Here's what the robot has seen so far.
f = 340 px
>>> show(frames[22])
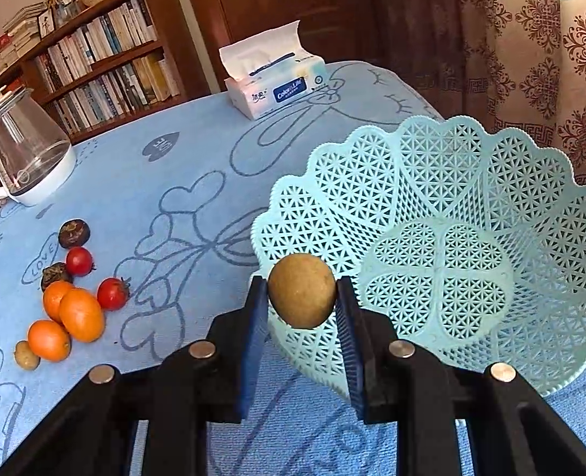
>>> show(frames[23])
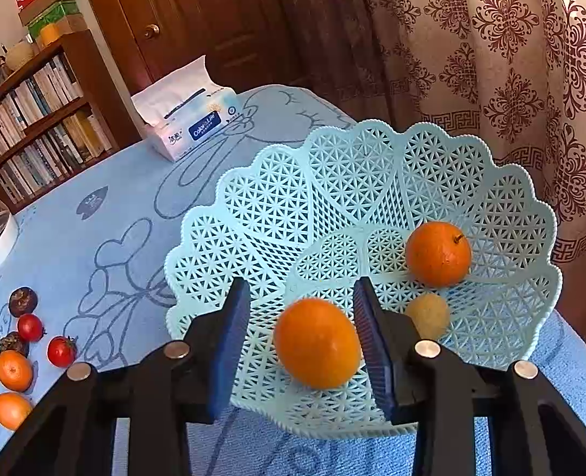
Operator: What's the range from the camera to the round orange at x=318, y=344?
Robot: 5.2 inches
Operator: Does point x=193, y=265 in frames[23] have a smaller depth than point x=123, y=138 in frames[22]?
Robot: yes
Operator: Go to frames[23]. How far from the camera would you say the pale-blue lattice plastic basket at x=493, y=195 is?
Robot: 7.2 inches
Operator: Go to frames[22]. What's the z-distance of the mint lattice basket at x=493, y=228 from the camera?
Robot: 8.3 inches
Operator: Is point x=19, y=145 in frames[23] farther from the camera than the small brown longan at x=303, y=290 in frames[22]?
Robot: yes
